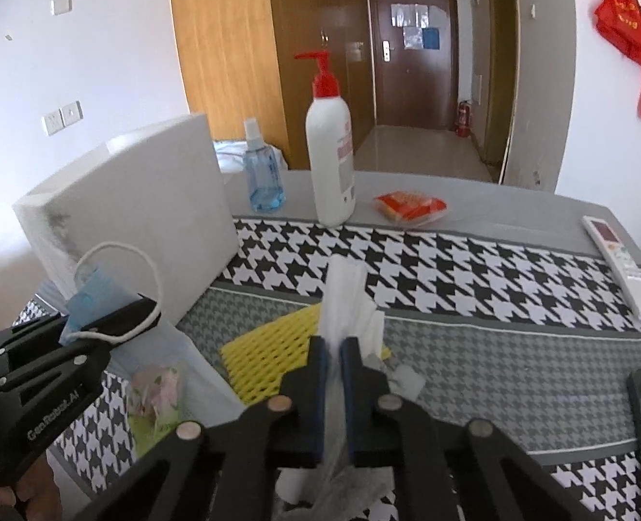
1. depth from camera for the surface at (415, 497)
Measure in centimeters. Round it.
That's 4 cm.
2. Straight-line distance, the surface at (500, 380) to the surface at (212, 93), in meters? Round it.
About 1.65 m apart.
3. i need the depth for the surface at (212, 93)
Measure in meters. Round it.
Maybe 1.31 m.
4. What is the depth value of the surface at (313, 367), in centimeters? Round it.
I'd estimate 10 cm.
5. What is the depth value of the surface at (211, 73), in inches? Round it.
Its depth is about 49 in.
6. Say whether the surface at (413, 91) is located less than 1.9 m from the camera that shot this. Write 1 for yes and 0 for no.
0
